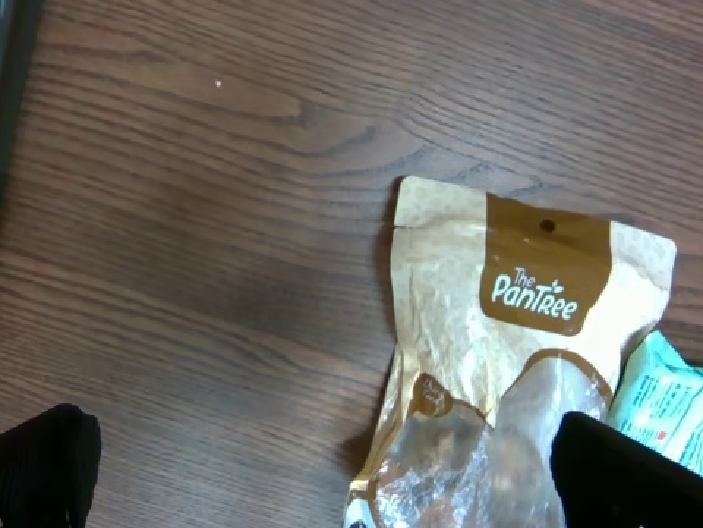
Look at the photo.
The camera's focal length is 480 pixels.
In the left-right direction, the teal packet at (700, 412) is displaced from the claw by 19 cm to the right.
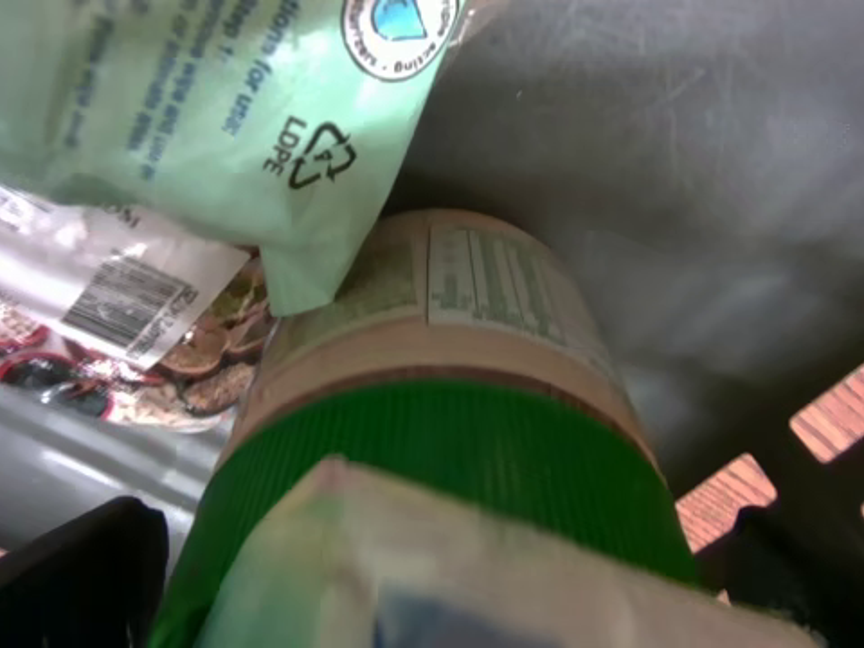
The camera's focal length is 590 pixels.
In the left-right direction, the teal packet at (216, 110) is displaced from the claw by 2 cm to the left.
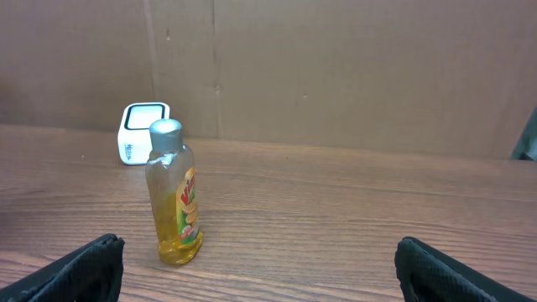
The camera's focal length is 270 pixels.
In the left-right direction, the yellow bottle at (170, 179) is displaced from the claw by 10 cm to the left.
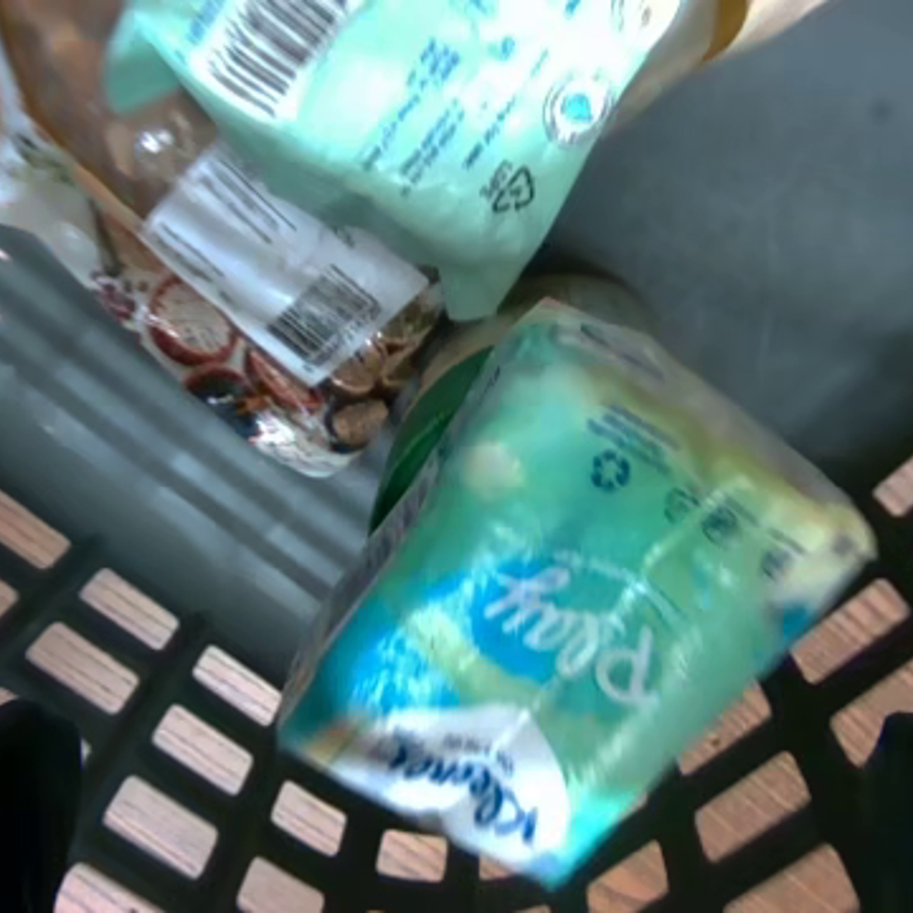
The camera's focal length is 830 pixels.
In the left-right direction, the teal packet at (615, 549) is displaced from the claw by 2 cm to the right.
